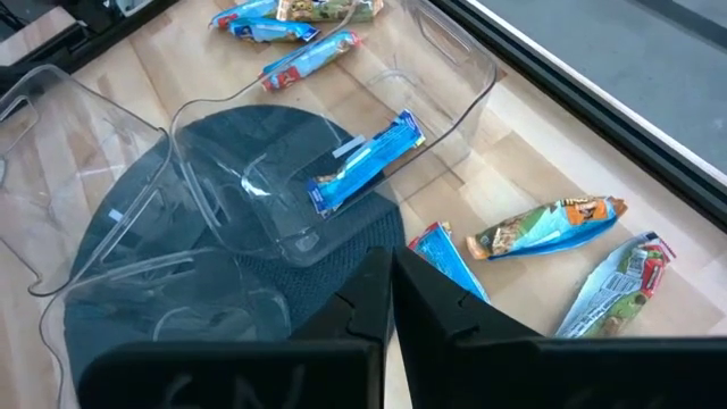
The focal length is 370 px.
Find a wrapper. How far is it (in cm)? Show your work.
Pixel: (561, 225)
Edges: (472, 252), (626, 206)
Apparent size = sqrt((626 - 472)^2 + (252 - 206)^2) = 161 px
True size ≈ 12.9 cm
Depth = focal length * true size / apparent size = 370 * 12.9 / 161 = 29.6 cm
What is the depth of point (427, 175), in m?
0.373
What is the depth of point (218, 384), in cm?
3.4
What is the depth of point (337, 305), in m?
0.070
